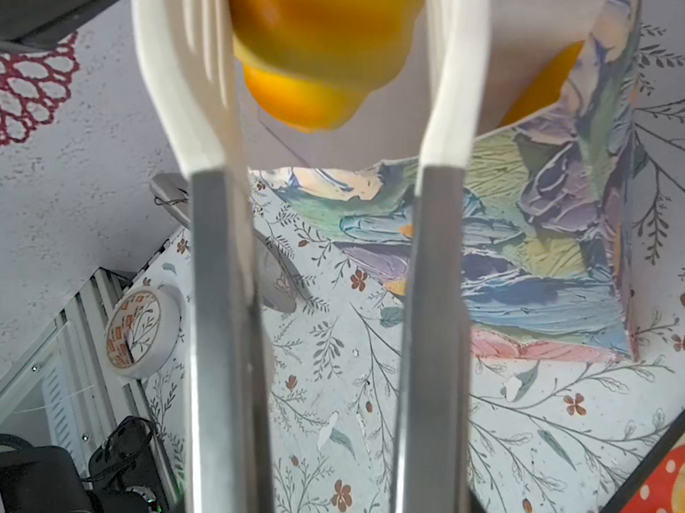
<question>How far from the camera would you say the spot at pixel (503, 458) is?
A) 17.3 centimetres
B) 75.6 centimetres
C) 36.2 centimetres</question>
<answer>C</answer>
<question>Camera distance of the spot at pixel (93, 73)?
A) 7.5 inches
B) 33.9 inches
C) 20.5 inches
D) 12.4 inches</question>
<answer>C</answer>
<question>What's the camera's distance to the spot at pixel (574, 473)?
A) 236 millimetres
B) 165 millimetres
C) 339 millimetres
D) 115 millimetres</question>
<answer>C</answer>
